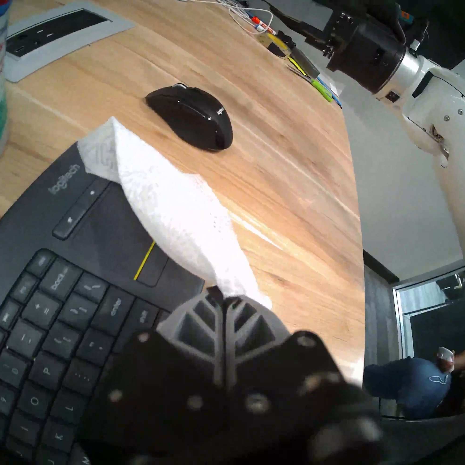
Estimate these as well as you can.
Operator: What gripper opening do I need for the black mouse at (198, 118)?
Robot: 2.3 inches
